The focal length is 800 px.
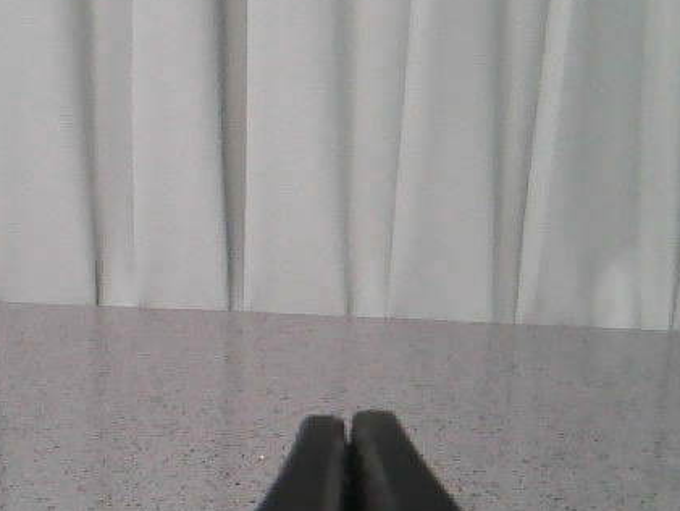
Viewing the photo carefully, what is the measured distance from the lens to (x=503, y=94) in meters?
0.74

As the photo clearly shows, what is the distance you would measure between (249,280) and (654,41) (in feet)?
1.39

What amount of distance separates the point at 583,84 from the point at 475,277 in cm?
19.5

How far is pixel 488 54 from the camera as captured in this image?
0.72 meters

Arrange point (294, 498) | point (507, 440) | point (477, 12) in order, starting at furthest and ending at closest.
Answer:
point (477, 12) → point (507, 440) → point (294, 498)

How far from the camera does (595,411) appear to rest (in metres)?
0.55

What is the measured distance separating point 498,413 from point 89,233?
0.44 metres

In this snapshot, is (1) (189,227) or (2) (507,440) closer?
(2) (507,440)

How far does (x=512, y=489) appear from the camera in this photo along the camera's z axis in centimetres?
44.2

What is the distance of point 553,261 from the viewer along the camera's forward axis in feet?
2.45

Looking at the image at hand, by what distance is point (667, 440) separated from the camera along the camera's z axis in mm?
512

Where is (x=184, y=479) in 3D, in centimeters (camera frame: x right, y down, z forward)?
(-8.5, 12.3, 43.4)

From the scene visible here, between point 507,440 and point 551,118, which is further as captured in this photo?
point 551,118

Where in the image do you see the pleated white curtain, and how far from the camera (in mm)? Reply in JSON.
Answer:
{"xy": [288, 105], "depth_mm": 731}

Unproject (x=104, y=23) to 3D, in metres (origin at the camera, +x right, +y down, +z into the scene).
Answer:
(-0.224, -0.220, 0.756)

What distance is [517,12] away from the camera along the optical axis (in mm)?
730

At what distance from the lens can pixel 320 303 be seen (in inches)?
30.18

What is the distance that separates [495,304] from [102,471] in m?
0.43
